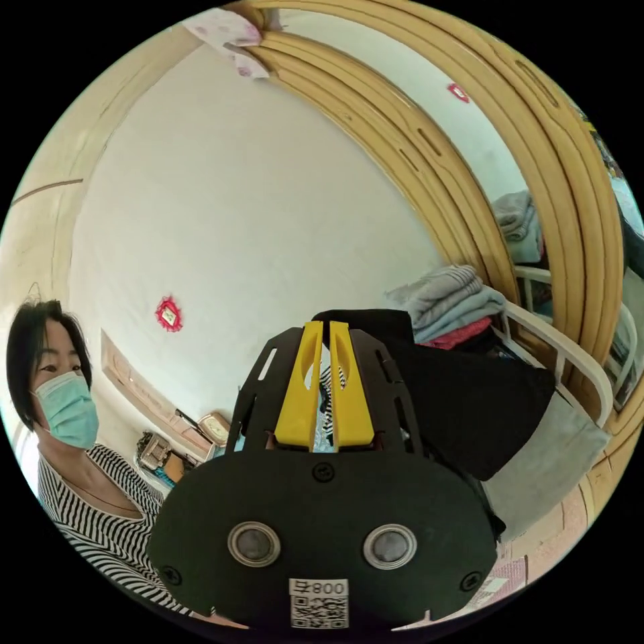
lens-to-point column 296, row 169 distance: 84.0 centimeters
